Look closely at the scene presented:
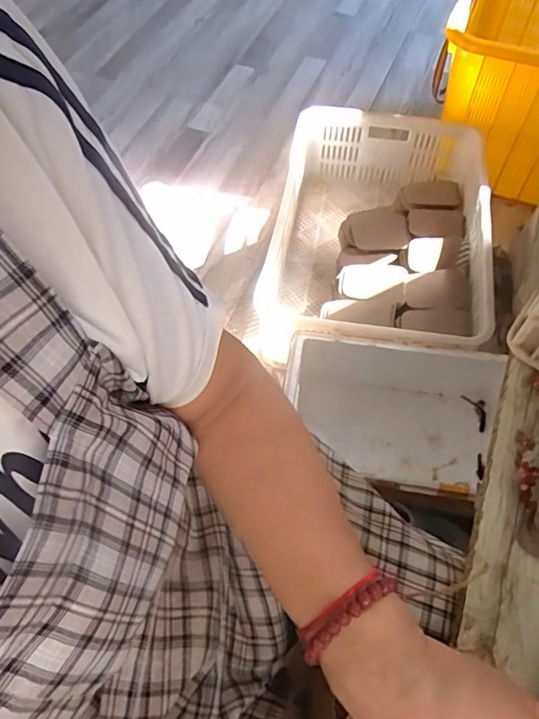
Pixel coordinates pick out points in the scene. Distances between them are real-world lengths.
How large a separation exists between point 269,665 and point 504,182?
4.616 ft

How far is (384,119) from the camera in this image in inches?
53.15

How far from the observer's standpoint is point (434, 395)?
1.055 m

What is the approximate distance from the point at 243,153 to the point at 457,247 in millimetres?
793

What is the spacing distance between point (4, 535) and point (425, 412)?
3.063 feet

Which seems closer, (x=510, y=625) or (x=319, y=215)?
(x=510, y=625)

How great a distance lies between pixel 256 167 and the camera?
5.189 ft

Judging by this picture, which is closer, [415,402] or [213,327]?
[213,327]

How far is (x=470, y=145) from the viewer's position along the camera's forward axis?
129.5cm

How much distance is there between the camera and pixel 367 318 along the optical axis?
102.1 centimetres

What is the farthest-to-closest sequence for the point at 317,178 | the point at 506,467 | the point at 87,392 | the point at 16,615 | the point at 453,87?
the point at 317,178, the point at 453,87, the point at 506,467, the point at 87,392, the point at 16,615

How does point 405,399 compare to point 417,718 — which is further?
point 405,399

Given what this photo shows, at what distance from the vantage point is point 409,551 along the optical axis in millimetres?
432

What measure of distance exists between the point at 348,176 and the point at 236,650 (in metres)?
1.330

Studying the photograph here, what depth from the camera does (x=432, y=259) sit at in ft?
3.798

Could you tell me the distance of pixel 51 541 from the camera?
19.1cm

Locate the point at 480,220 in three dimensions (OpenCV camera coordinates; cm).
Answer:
(45.3, -29.8, 110.6)

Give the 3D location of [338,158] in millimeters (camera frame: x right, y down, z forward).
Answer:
(191, -559, 1432)

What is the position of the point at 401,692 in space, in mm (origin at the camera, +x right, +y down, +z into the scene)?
(66, 166, 257)

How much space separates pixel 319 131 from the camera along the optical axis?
1377mm

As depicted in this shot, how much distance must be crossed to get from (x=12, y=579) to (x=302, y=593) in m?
0.167

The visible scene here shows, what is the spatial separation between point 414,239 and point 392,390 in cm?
36.5

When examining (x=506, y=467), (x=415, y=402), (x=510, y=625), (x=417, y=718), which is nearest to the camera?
(x=417, y=718)
